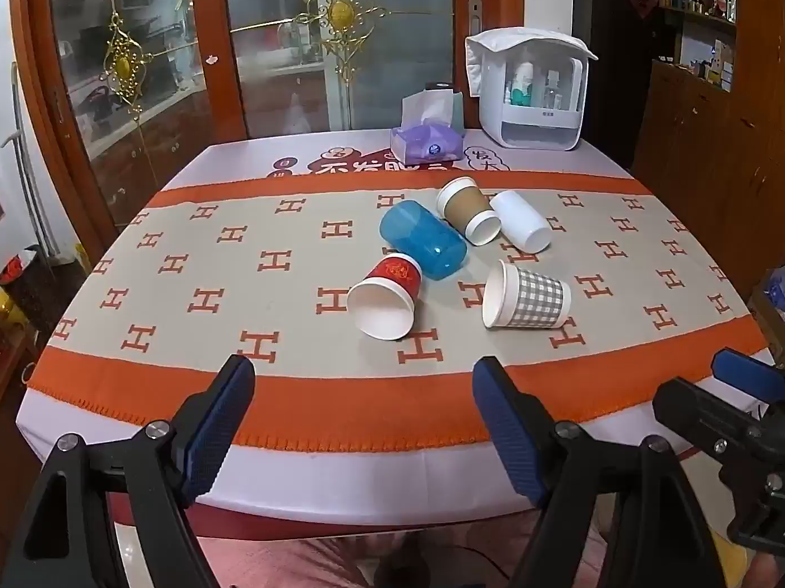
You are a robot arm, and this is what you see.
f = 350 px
If you read the photo like a line of Hebrew text, does the white cup located at (524, 226) come before or after the middle?
[A] before
[B] after
Answer: A
If you moved each item into the custom-cut foam slot meant for the other, which would drop in easily, the white cup located at (524, 226) or the white organizer box located at (496, 51)?
[A] the white cup
[B] the white organizer box
Answer: A
In the camera image, which way does the gripper travel when it goes straight from the red paper cup located at (381, 302) over to the white cup located at (524, 226): right or left?
[A] left
[B] right
Answer: B
